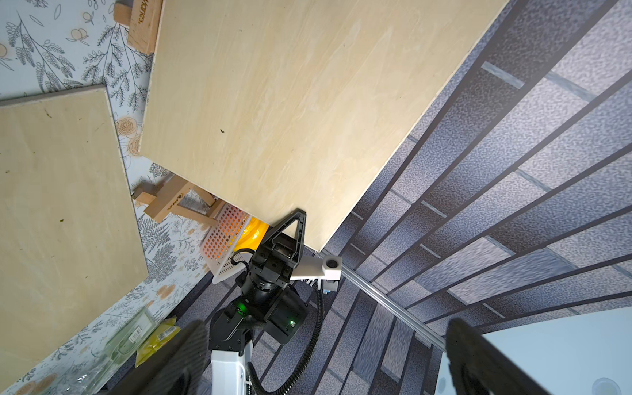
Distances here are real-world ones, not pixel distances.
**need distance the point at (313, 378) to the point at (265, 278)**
71.0 cm

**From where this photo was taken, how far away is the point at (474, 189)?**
54.5 cm

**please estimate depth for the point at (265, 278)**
37.8 cm

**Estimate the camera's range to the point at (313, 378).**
89.3 cm

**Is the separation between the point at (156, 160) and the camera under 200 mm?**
no

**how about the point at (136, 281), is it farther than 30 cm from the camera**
yes

